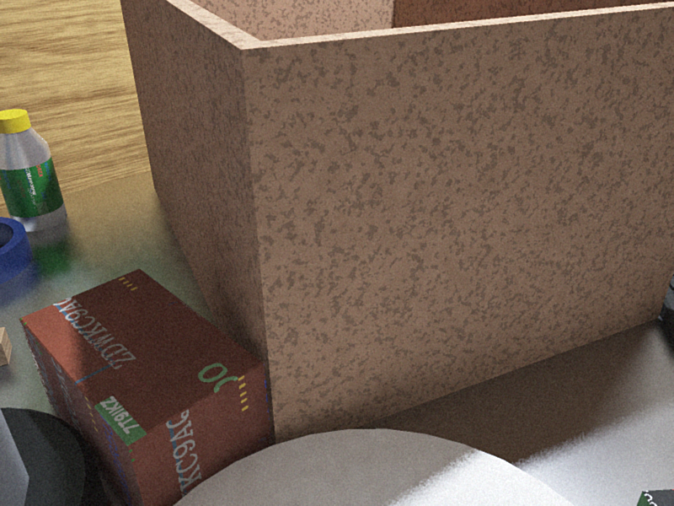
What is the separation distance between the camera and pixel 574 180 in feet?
1.07

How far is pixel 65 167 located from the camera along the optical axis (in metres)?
0.91

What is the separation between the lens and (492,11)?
19.99 inches

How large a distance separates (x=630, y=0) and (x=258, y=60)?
0.29 metres

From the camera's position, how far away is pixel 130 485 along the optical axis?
0.914 feet

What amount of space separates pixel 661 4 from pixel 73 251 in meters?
0.48

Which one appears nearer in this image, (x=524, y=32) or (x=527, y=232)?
(x=524, y=32)

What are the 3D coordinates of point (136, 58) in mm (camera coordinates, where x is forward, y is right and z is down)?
(527, -181, -175)

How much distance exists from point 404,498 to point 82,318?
0.20 metres

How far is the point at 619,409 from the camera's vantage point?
356 mm

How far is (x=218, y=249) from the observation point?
0.35 meters

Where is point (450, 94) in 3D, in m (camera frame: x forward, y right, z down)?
(0.263, 0.051, -0.072)

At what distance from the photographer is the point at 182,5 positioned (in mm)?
311

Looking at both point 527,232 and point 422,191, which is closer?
point 422,191

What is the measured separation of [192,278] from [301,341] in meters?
0.22

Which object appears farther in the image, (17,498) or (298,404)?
(298,404)

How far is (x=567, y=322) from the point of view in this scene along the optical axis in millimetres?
387
